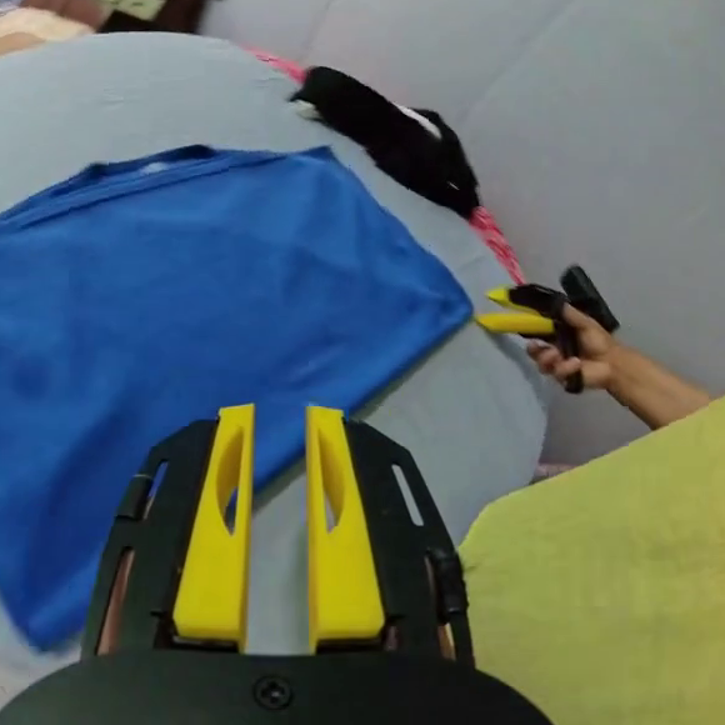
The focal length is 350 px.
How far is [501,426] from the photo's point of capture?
1.504ft

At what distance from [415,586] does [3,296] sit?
0.346m

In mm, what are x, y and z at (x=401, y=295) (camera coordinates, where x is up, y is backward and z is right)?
(85, -451, 51)

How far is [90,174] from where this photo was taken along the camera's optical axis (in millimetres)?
285

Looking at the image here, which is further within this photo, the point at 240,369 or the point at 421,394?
the point at 421,394

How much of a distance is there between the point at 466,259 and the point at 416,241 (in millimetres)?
157

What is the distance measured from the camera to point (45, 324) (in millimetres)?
202

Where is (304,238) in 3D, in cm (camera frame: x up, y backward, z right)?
(15.0, -40.7, -6.4)

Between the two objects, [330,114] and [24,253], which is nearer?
[24,253]

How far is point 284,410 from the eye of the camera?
0.944 feet

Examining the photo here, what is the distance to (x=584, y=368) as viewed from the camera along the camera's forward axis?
42.8cm

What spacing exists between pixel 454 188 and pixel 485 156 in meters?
0.345

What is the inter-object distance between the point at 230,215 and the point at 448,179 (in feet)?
1.607

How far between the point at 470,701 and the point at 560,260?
1093 millimetres

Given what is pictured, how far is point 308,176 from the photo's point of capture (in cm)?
47.6

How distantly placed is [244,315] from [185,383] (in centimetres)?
9.0

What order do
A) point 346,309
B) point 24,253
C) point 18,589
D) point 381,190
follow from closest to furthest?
point 18,589
point 24,253
point 346,309
point 381,190

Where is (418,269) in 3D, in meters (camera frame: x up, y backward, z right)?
(0.131, -0.497, 0.081)

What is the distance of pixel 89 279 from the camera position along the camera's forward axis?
24.1 cm

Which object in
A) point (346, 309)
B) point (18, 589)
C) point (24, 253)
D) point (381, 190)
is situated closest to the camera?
point (18, 589)

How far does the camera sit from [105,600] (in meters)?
0.046

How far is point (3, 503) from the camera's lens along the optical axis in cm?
13.2
